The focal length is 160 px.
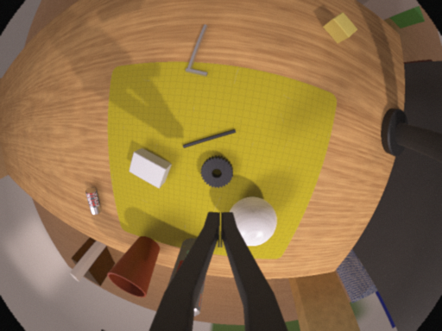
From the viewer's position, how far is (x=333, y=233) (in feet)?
0.81

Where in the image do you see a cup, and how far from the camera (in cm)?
(135, 267), 19.6 cm

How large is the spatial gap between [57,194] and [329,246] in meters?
0.70

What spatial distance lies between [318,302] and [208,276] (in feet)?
4.76

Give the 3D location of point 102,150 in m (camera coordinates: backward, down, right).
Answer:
(-0.220, -0.026, -0.204)

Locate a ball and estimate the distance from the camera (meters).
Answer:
(255, 220), 0.171 meters

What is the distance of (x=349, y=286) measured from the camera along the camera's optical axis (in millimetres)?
924

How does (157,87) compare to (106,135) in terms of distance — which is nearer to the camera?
(157,87)

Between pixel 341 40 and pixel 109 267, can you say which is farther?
pixel 109 267

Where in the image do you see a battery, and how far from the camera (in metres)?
(93, 200), 0.233 metres

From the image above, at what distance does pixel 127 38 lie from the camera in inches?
6.25

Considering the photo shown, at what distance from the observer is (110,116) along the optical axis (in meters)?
0.20

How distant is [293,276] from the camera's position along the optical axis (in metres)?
0.30

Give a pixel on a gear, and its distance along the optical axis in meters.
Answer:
(214, 177), 0.208 meters

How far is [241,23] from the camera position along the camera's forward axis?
0.491 feet

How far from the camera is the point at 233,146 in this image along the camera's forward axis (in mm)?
205

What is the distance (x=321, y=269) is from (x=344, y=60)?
0.45 meters

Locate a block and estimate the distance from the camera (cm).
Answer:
[149, 167], 19.7 cm

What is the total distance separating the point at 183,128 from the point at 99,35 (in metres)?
0.25

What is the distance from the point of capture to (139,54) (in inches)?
6.64

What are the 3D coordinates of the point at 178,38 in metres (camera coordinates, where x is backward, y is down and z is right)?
(-0.161, -0.170, -0.056)

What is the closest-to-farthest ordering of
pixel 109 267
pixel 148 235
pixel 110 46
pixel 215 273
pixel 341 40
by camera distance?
pixel 341 40
pixel 110 46
pixel 148 235
pixel 215 273
pixel 109 267

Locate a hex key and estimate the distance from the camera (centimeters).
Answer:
(194, 54), 16.4 centimeters
